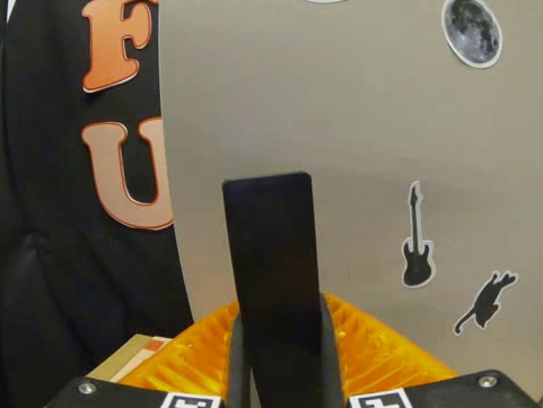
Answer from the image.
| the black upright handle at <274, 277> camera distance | 14.2 centimetres. |
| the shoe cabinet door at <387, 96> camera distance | 17.2 centimetres. |
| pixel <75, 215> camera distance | 88.4 centimetres. |
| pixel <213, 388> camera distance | 9.4 centimetres. |
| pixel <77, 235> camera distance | 89.3 centimetres. |
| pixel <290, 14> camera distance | 15.8 centimetres. |
